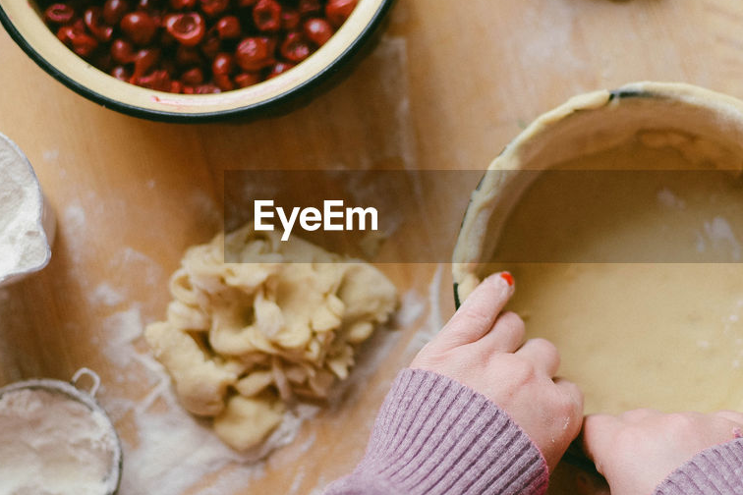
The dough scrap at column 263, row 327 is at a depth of 0.597 m.
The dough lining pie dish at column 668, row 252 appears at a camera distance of 0.609 m.
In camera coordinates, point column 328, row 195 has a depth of 0.632 m.
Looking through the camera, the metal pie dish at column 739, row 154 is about 0.581 m away.
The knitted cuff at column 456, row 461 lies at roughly 0.518 m from the camera.
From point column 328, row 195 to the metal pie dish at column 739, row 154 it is 0.230 m.
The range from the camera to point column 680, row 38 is 0.628 m.
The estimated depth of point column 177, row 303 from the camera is 0.620 m.
